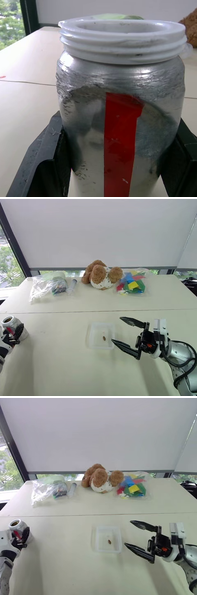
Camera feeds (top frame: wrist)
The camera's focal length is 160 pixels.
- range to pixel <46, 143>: 0.063 meters
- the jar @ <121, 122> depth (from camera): 0.057 meters
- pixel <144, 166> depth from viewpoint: 0.064 meters
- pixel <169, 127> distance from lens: 0.060 meters
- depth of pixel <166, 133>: 0.061 meters
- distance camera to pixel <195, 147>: 0.061 meters
